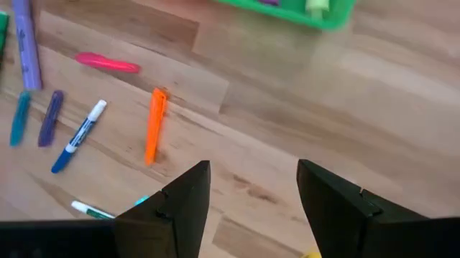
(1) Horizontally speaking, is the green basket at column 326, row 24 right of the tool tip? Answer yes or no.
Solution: Yes
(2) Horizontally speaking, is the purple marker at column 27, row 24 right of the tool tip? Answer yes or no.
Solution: No
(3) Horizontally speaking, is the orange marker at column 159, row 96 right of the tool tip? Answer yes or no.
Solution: No
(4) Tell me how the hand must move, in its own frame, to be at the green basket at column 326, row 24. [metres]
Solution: 0.048 m to the right, 0.066 m up, 0.064 m forward
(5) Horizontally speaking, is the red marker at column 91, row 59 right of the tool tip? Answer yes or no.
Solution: No
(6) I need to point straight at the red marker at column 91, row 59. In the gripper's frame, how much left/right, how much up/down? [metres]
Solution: 0.179 m to the left, 0.037 m up
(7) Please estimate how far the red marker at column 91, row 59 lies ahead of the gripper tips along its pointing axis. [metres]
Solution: 0.187 m
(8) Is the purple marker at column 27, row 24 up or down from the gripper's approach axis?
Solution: Up
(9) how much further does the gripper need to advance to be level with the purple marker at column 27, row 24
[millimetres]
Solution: 228 mm
